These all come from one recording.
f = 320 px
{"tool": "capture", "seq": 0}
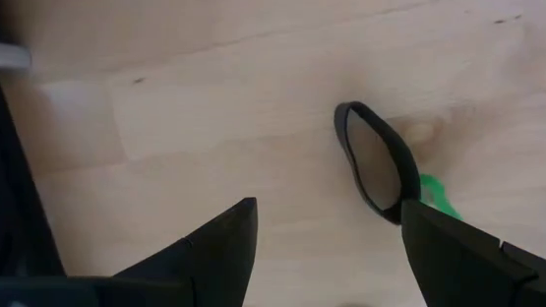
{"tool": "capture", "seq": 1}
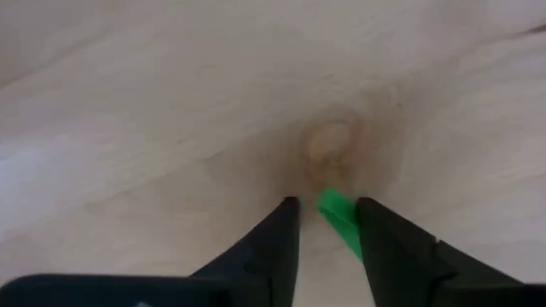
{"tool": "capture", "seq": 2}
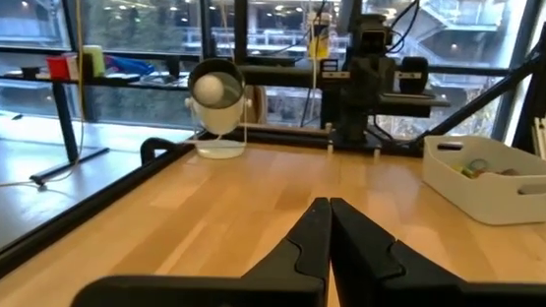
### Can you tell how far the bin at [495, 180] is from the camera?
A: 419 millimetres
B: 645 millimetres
A

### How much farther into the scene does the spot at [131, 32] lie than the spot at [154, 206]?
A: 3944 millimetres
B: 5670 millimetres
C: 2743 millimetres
C

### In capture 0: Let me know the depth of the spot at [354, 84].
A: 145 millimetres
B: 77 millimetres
A

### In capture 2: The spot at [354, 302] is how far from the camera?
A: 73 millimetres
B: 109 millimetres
A

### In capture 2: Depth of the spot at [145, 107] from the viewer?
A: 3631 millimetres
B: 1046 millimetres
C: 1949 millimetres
A

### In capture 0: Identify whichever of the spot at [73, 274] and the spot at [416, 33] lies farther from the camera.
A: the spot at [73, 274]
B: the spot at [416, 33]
A

